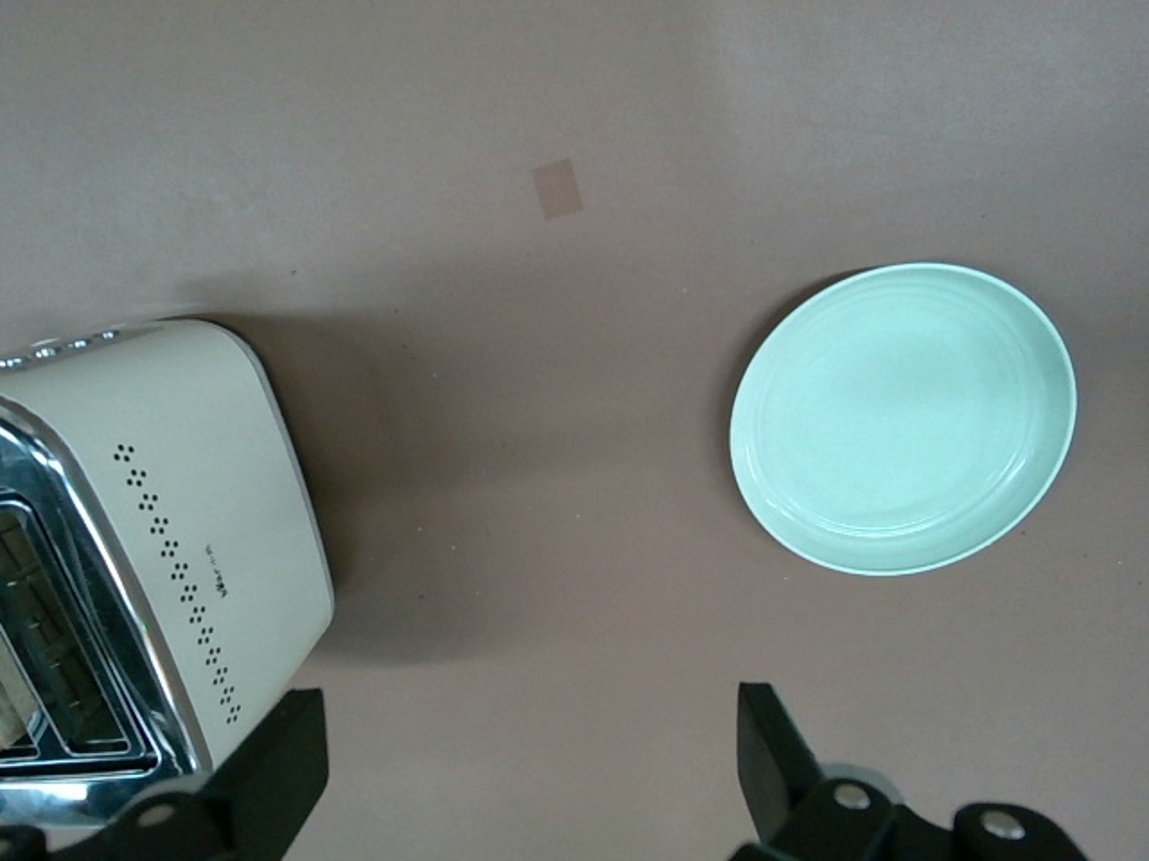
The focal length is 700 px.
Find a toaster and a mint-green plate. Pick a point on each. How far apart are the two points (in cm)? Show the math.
Toaster: at (166, 583), depth: about 34.1 cm
Mint-green plate: at (907, 404), depth: about 42.4 cm
Difference across the image: about 41.6 cm
Depth difference = 42.4 - 34.1 = 8.3 cm
Distance = sqrt(difference across the image^2 + depth difference^2) = sqrt(41.6^2 + 8.3^2) = 42.4 cm
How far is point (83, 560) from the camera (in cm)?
31.2
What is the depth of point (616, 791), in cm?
57.2
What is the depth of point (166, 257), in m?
0.44
